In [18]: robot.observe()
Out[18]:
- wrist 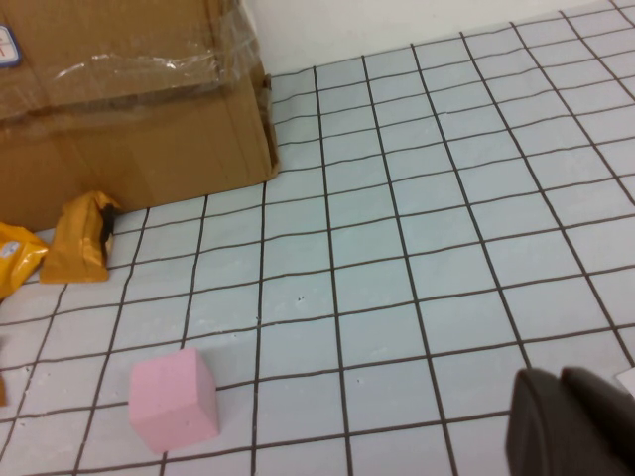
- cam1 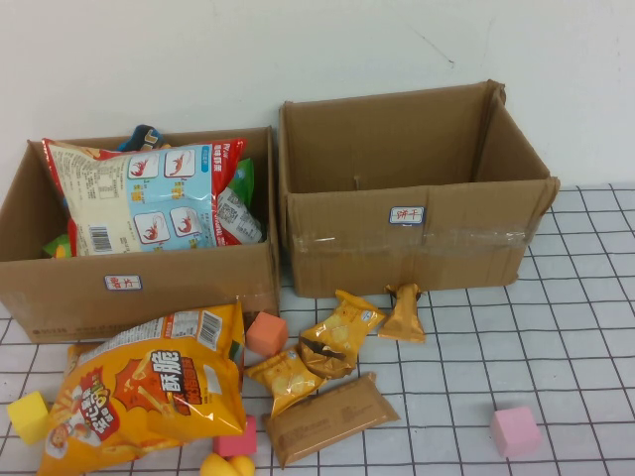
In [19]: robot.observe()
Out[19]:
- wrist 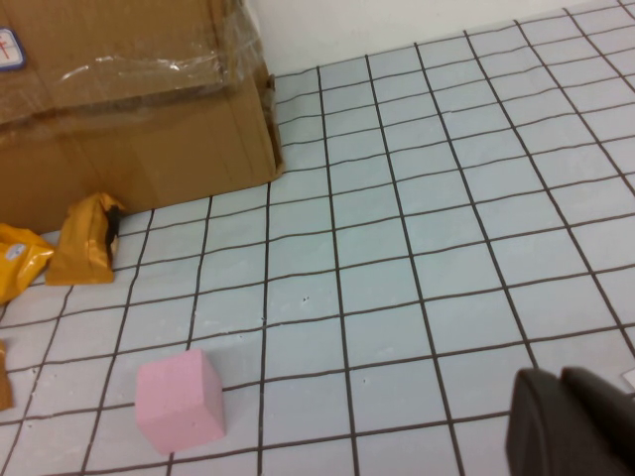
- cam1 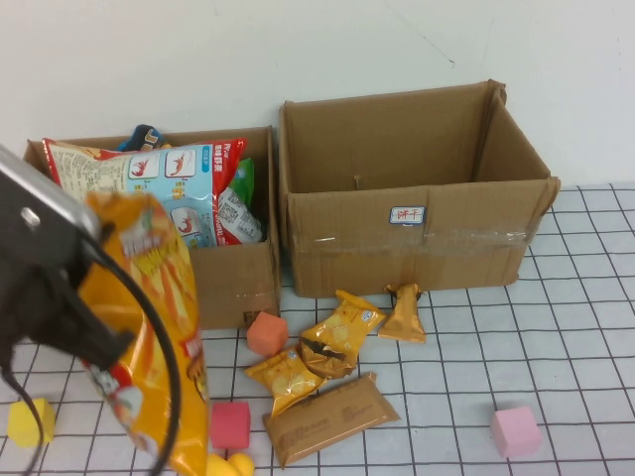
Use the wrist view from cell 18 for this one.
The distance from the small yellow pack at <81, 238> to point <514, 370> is 30.3 centimetres.
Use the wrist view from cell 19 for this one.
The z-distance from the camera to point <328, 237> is 45.0 centimetres.
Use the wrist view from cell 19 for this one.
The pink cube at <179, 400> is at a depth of 32.1 centimetres.
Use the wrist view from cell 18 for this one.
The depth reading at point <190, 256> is 45.8 centimetres.
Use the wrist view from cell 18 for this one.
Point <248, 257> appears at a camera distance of 44.6 centimetres.
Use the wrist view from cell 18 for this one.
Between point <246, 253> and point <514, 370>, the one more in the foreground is point <514, 370>.
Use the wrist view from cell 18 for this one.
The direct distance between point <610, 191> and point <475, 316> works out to 15.4 centimetres.
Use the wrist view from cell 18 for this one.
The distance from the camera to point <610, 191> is 43.9 centimetres.
